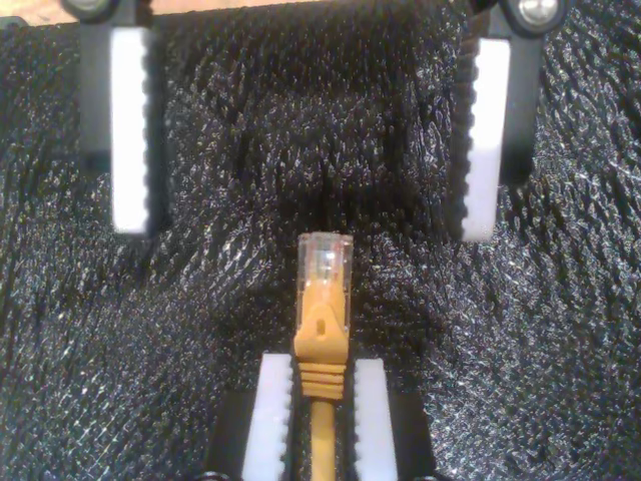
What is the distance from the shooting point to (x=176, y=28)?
16.88 inches

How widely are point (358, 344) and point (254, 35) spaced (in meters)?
0.221

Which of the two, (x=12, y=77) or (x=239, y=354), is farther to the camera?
(x=12, y=77)

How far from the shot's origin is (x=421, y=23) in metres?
0.413

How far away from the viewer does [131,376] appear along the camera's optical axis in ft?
1.310

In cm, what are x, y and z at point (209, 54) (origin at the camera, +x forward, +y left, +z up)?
(42.3, 8.1, 12.7)

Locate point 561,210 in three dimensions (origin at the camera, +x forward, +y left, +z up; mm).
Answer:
(392, -149, 17)

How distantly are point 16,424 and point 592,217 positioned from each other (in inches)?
15.54

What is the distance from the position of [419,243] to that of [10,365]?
0.282 meters

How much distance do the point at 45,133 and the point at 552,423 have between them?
0.385 meters

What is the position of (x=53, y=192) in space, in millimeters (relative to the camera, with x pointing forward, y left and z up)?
(422, 188, 31)

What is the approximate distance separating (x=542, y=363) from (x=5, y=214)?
36.9 cm

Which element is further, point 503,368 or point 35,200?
point 35,200

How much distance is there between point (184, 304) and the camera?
403 millimetres

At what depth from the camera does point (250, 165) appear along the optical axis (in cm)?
41.1

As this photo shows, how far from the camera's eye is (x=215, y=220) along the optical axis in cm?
40.9

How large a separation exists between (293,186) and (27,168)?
0.613ft

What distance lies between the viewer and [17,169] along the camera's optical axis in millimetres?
427

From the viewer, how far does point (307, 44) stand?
1.371 ft

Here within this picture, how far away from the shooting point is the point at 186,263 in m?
0.407
